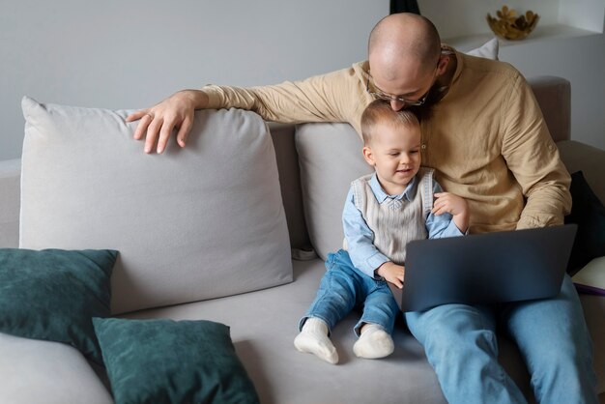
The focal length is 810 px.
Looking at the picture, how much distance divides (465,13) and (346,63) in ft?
3.03

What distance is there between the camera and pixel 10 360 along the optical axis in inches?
66.9

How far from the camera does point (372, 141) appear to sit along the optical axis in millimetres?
2043

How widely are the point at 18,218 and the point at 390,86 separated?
106 cm

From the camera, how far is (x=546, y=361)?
1.84 m

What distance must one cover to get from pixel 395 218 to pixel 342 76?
0.45 meters

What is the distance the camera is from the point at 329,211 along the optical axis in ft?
7.68

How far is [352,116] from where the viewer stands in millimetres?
2258

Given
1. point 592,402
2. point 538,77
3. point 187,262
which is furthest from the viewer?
point 538,77

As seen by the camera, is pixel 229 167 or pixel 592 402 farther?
pixel 229 167

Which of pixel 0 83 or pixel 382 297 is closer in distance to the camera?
pixel 382 297

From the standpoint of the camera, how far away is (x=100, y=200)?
6.76ft

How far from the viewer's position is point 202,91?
2203mm

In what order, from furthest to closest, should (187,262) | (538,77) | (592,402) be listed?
(538,77) → (187,262) → (592,402)

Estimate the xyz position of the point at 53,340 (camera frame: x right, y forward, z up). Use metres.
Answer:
(-0.56, 1.81, -0.31)

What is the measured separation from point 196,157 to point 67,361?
2.12 ft

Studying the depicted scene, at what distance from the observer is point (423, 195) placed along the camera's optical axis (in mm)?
2092

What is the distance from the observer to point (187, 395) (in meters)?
1.67

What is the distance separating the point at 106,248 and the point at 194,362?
0.51 meters

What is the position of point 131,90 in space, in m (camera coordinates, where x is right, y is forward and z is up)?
(-0.66, 3.13, 0.43)

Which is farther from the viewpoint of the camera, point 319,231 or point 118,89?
point 118,89

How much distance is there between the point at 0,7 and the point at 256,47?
982 millimetres

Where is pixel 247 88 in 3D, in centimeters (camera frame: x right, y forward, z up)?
(-16, 236, 33)
